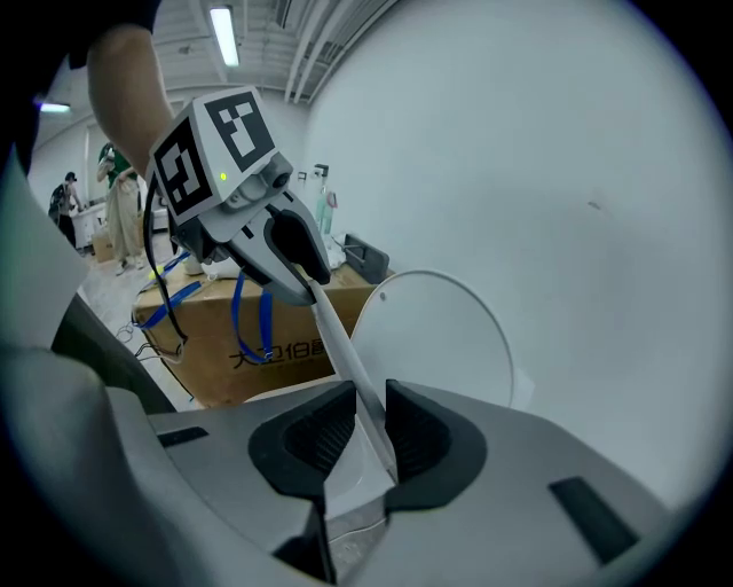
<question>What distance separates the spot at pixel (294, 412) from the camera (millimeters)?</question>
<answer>Close to 60mm.</answer>
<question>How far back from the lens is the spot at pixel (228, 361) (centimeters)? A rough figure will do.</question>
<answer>Approximately 44cm.</answer>
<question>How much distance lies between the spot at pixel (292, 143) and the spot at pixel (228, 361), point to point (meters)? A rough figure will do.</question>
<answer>3.57m or so.</answer>
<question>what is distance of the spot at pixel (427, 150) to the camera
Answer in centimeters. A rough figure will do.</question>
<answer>About 48cm.</answer>
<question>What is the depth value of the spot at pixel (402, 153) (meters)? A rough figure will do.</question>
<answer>0.58m, roughly.</answer>
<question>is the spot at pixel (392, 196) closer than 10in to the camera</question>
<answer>No.</answer>
